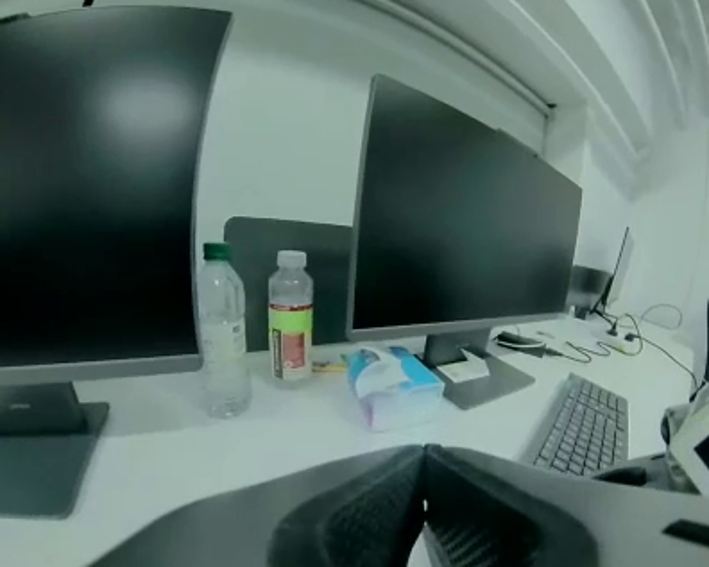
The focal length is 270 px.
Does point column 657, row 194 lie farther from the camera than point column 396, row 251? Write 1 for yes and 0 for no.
1

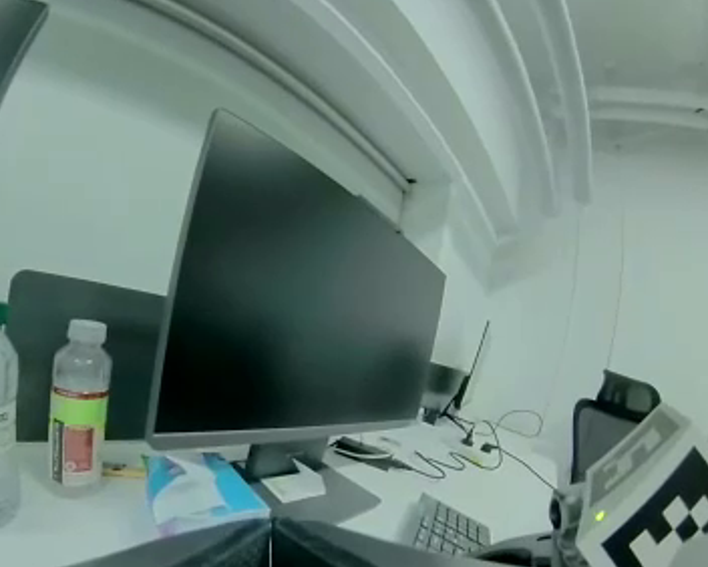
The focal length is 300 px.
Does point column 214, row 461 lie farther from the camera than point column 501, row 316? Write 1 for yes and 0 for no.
0

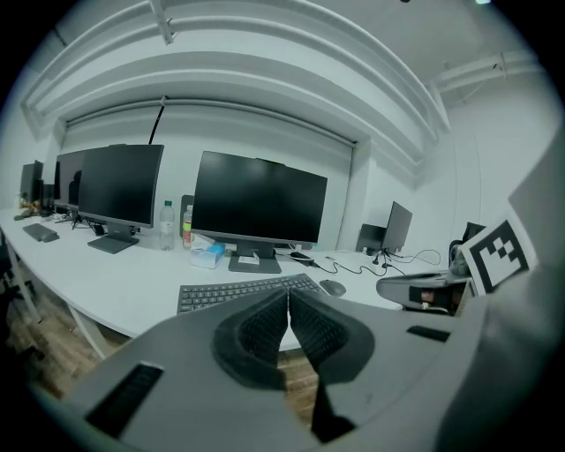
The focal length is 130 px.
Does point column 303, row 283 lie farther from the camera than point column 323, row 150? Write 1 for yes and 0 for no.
0

